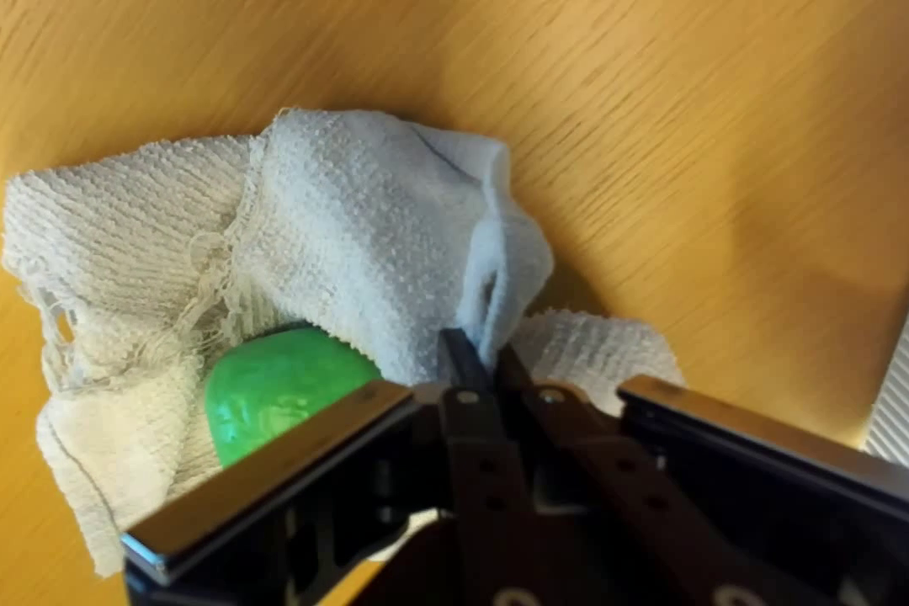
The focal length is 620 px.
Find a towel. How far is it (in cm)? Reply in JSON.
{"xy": [340, 221], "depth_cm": 21.6}
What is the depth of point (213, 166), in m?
0.24
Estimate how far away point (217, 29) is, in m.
0.23
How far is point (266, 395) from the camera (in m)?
0.24
